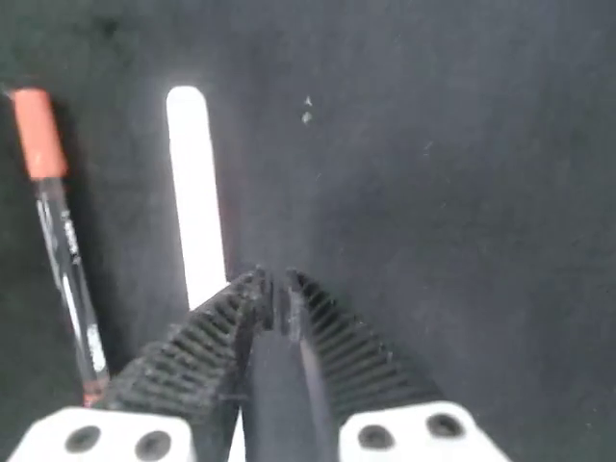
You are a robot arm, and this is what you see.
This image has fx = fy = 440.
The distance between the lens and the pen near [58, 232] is 13.6 cm.
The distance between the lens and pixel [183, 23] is 12.9 cm.
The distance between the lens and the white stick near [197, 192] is 13.9 cm.
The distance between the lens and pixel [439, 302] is 14.9 cm.
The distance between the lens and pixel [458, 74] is 13.3 cm.
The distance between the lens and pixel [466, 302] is 14.9 cm.
